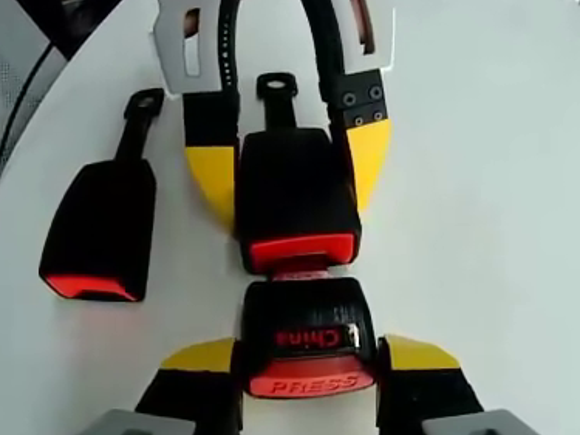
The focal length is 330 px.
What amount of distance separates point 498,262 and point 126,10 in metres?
0.462

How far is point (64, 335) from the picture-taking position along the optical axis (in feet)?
0.422

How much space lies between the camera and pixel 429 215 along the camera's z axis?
0.552 feet

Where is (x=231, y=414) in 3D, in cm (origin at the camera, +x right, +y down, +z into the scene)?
(-1.6, 5.2, 7.4)

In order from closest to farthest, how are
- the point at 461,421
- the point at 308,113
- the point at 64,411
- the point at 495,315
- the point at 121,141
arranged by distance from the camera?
the point at 461,421 < the point at 64,411 < the point at 495,315 < the point at 121,141 < the point at 308,113

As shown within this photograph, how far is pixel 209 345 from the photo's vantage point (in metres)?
0.102

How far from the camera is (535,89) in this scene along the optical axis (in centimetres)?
23.4

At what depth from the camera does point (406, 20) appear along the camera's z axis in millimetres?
280

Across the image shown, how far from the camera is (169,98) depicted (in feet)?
0.708

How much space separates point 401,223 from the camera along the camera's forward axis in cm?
16.6

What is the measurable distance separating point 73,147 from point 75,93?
0.250 feet

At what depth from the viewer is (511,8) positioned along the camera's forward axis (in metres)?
0.336

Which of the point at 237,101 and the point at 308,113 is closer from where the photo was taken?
the point at 237,101

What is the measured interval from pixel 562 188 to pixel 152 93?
30.7 cm

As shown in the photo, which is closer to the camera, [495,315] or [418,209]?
[495,315]

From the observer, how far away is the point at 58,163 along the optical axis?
0.187m

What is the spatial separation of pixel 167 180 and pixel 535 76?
0.355m

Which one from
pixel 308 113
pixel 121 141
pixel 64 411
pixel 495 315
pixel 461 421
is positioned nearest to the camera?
pixel 461 421

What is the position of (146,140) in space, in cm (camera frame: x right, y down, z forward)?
(-9.1, -4.8, 18.9)

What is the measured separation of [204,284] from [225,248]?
21 millimetres

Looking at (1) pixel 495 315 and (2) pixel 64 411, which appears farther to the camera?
(1) pixel 495 315

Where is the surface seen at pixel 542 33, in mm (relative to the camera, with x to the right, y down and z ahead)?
(359, -259, 304)

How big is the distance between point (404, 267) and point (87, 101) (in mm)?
263
